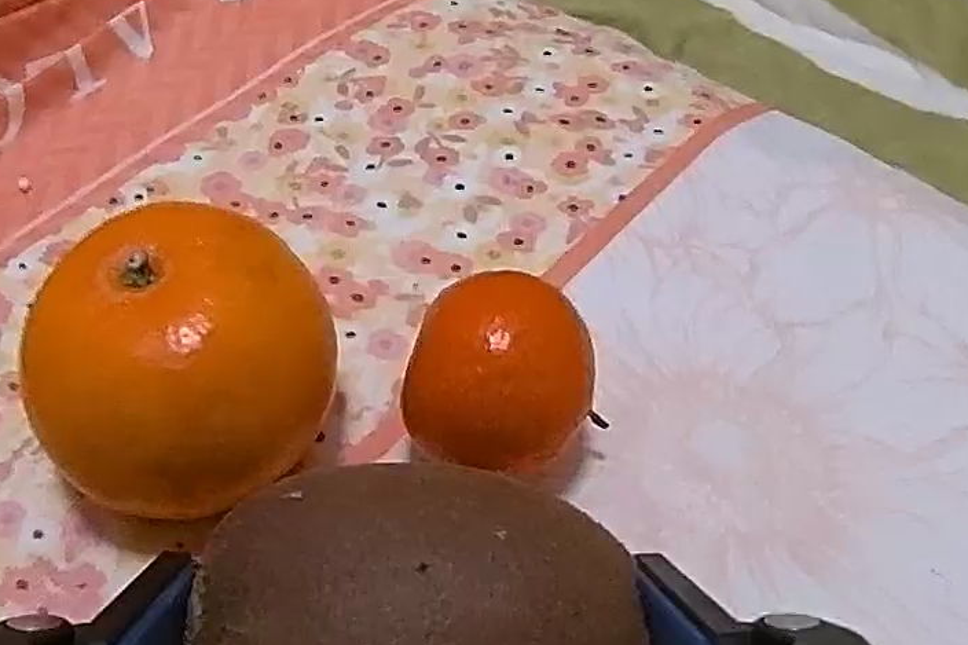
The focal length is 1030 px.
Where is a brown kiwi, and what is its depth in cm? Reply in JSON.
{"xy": [385, 623], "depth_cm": 11.4}
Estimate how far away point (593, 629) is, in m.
0.12
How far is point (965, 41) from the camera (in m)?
0.57
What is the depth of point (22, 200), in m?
0.26
